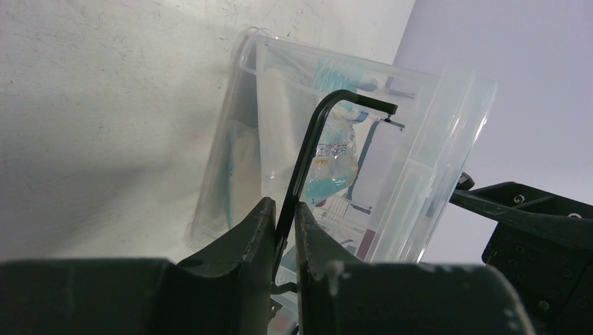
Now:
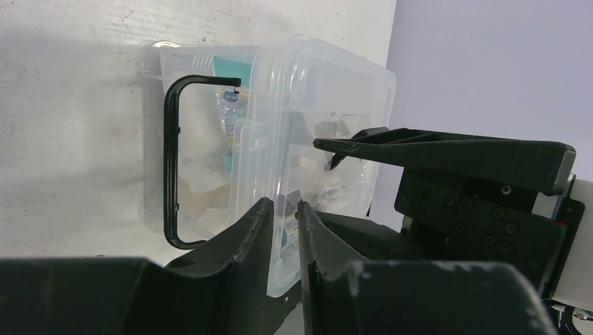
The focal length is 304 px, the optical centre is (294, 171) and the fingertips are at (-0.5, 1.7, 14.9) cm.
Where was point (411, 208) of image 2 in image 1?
[507, 265]
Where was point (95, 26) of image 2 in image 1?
[209, 1]
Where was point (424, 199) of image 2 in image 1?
[527, 260]
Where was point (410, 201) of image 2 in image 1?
[505, 257]
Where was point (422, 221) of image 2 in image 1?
[522, 283]
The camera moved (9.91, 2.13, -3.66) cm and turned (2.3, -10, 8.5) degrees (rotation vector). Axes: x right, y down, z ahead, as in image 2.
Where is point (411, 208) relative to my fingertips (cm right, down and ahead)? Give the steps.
Match in image 1: (507, 265)
Lens distortion: small
Corrected for the turn = (507, 265) rotated by (-2.3, 10, -8.5) degrees = (617, 252)
Parallax in x = 617 − 411 = 206 px
Pixels from centre = 617 − 294 = 323 px
Depth = (focal length × move right − pixels from centre × move ahead) ÷ parallax = (304 × 9.91 − 323 × (-3.66)) ÷ 206 = (3012.64 − (-1182.18)) ÷ 206 = 4194.82 ÷ 206 = 20.4 cm
Right of the camera = (x − centre x) × depth ÷ focal length = (411 − 294) × 20.4 ÷ 304 = 7.9 cm
Down from the camera = (y − centre y) × depth ÷ focal length = (208 − 171) × 20.4 ÷ 304 = 2.5 cm
From the fingertips = (right, down, depth) − fingertips = (7.9, 2.5, 20.4) − (-0.5, 1.7, 14.9) = (8.4, 0.8, 5.5) cm
Between the fingers? no
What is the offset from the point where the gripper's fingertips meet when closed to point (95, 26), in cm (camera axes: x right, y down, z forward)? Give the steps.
Match in image 1: (209, 1)
Lens distortion: small
Corrected for the turn = (209, 1) rotated by (-2.3, 10, -8.5) degrees = (243, 32)
Parallax in x = 243 − 95 = 148 px
Pixels from centre = 243 − 294 = -51 px
Depth = (focal length × move right − pixels from centre × move ahead) ÷ parallax = (304 × 9.91 − (-51) × (-3.66)) ÷ 148 = (3012.64 − 186.66) ÷ 148 = 2825.98 ÷ 148 = 19.1 cm
Right of the camera ≈ -12.7 cm
Down from the camera ≈ -9.3 cm
From the fingertips = (right, down, depth) − fingertips = (-12.7, -9.3, 19.1) − (-0.5, 1.7, 14.9) = (-12.2, -11.0, 4.2) cm
Between the fingers? no
